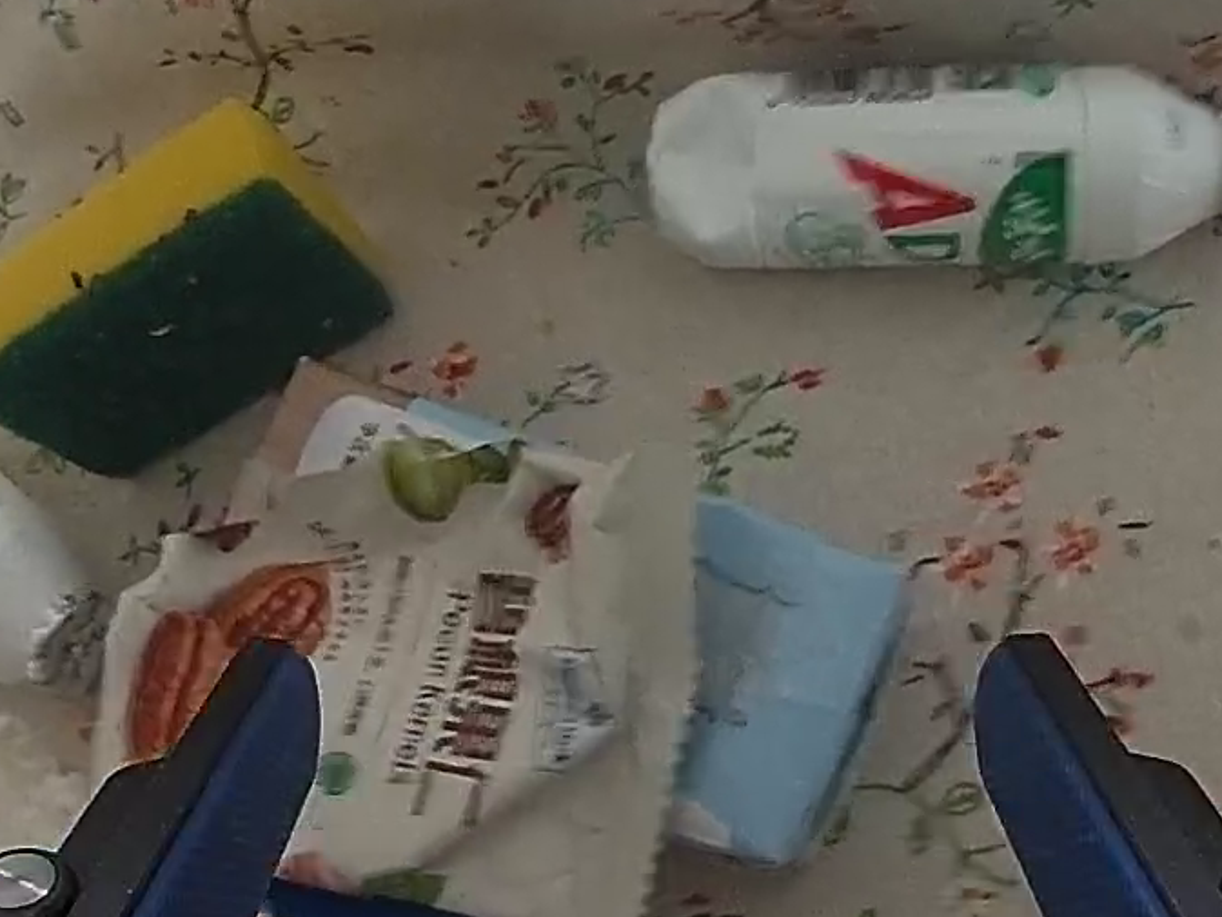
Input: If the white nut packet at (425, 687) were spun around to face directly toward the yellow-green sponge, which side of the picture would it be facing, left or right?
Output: left
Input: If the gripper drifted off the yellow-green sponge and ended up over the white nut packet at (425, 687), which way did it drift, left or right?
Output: right
